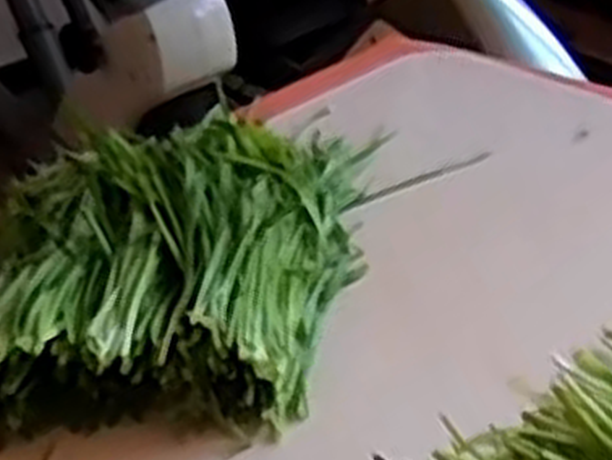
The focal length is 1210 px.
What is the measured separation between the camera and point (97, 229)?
0.662 m

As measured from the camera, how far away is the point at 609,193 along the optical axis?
2.516ft

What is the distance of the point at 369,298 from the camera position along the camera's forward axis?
697mm

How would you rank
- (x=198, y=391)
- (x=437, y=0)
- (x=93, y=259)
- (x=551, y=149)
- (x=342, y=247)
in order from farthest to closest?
(x=437, y=0)
(x=551, y=149)
(x=342, y=247)
(x=93, y=259)
(x=198, y=391)

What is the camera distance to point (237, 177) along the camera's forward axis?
0.729 meters

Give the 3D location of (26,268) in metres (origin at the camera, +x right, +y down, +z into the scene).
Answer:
(-0.150, 0.021, 0.667)

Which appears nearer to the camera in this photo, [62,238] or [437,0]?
[62,238]

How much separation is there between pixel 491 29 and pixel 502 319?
2.441 ft

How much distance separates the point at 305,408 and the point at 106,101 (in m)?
1.510

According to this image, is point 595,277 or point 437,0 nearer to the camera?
point 595,277

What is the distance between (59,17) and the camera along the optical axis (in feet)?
8.305

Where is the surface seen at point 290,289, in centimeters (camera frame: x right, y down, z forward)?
(-0.8, 3.1, 64.6)

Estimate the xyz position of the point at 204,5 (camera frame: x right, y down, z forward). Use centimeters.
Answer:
(-15.9, -35.4, 196.8)

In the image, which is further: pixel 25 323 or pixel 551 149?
pixel 551 149

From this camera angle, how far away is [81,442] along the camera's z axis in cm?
60.5

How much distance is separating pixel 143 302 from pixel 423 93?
375mm

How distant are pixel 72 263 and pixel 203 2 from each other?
1.363 metres

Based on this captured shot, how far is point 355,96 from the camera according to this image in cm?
92.3

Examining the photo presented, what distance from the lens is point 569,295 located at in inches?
27.70

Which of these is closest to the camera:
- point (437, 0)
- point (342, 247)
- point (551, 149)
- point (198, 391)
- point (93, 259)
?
point (198, 391)

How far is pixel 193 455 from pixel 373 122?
367 millimetres

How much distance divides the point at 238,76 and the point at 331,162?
6.293 ft

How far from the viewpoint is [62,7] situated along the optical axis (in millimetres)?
2581
